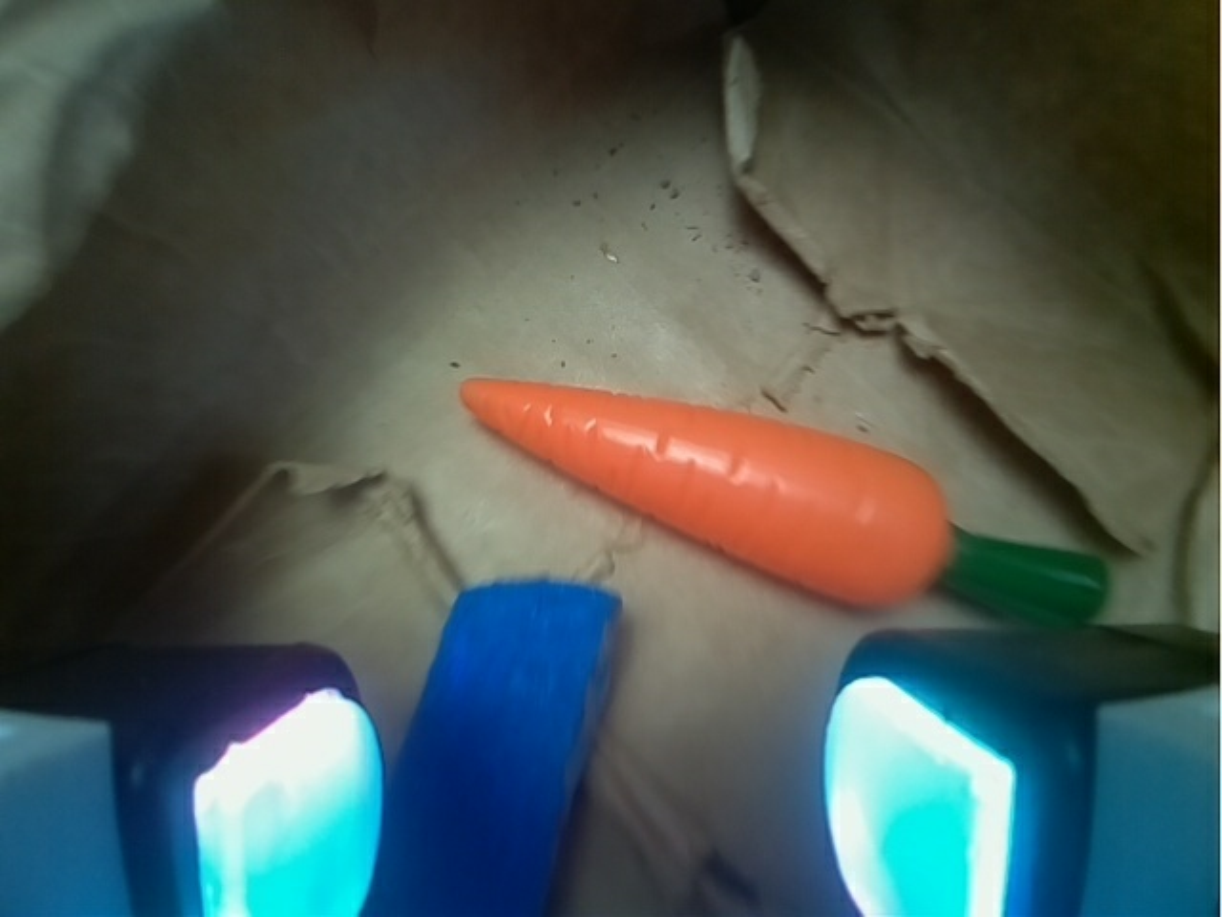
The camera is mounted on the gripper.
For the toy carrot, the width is 2.7 cm.
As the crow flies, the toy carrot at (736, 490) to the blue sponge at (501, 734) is 5.8 cm.
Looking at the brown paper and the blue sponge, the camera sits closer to the blue sponge.
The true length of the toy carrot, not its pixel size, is 12.2 cm.
